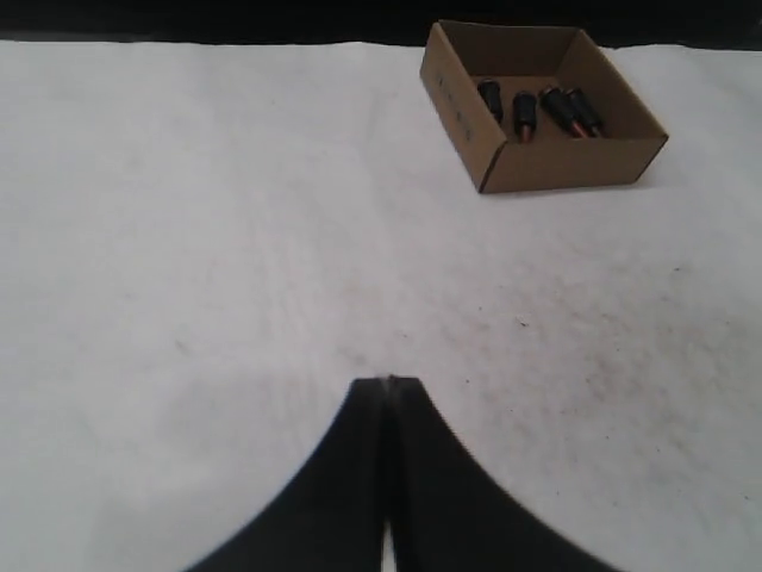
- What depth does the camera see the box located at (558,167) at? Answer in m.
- Roughly 0.452 metres.
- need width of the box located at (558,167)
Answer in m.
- Approximately 0.169 metres.
